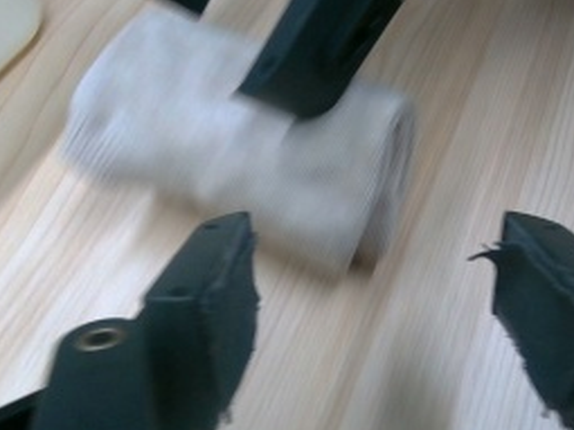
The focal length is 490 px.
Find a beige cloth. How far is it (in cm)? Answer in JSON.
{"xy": [165, 131], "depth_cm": 13.5}
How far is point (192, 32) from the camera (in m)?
0.138
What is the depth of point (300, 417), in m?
0.129
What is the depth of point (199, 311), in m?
0.070
